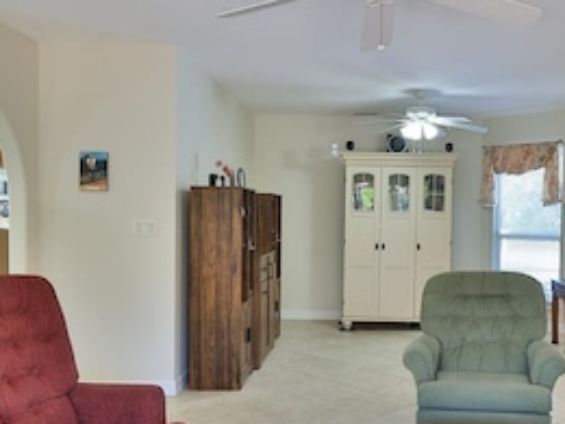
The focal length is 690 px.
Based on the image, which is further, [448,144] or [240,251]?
[448,144]

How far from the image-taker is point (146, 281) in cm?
485

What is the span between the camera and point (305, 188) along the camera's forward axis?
25.8ft

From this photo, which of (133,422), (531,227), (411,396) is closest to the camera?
(133,422)

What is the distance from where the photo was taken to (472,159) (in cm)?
745

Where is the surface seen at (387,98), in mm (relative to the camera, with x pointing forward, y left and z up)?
(6526, -1008, 1049)

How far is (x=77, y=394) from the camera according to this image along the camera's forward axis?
9.22ft

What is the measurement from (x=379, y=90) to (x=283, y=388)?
2.75 meters

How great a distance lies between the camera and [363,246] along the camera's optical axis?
734cm

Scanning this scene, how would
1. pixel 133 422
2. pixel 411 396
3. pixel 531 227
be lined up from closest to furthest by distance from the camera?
pixel 133 422, pixel 411 396, pixel 531 227

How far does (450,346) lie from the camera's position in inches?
145

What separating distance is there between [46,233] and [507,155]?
4467 millimetres

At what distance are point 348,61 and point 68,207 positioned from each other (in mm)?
2159

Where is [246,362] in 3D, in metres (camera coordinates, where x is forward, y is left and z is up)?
(5.15, 0.25, -1.12)

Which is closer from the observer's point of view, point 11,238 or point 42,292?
point 42,292

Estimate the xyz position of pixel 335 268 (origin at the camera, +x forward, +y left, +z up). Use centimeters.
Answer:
(781, -62, -64)

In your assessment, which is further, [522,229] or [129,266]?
[522,229]

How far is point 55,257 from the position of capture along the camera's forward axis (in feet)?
16.2

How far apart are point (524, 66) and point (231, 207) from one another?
7.64 feet

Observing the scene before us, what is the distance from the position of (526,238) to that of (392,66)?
3.00 meters

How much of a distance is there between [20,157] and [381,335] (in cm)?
378

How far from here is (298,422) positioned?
4.04 m

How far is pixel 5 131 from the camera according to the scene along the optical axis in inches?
183
